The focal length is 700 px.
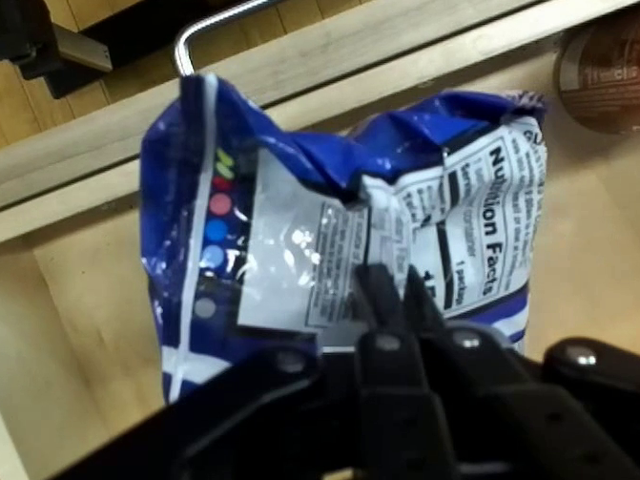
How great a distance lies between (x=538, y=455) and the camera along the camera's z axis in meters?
0.094

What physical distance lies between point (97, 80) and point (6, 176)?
33.97 inches

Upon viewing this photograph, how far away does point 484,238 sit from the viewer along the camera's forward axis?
186 mm

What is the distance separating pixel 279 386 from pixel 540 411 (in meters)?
0.040

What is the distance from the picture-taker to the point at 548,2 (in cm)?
25.3

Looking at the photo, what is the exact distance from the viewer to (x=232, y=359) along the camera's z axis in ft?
0.566

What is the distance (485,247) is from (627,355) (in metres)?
0.062

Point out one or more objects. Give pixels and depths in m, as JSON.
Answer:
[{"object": "bag", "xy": [283, 234], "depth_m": 0.167}]

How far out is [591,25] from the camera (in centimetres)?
31.1

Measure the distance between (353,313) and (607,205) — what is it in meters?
0.246

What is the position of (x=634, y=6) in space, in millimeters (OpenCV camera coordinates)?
(117, -87, 273)

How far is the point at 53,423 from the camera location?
335 millimetres

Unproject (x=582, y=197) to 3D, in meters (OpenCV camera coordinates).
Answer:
(0.130, -0.021, 0.363)

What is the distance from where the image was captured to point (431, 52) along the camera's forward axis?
0.260 metres

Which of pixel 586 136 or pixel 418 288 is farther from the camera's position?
pixel 586 136

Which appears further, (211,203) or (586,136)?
(586,136)

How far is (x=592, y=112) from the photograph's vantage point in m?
0.319

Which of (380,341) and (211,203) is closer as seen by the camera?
(380,341)
